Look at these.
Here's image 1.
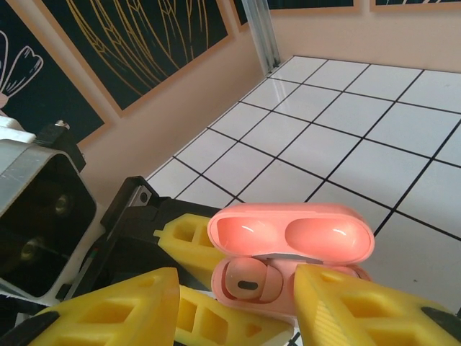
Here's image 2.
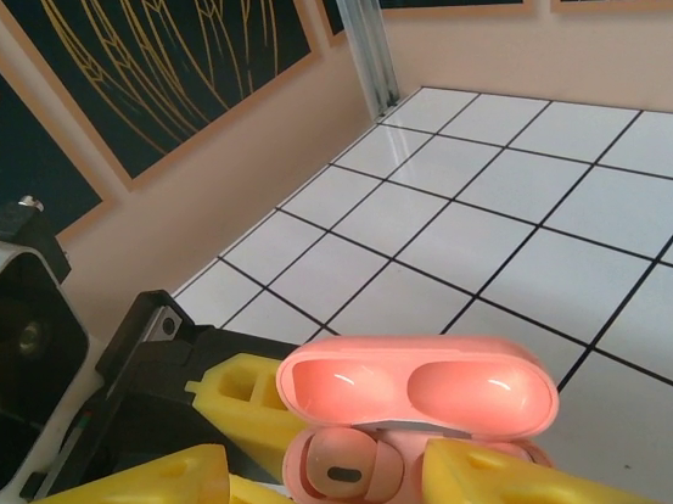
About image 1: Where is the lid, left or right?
right
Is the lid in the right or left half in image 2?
right
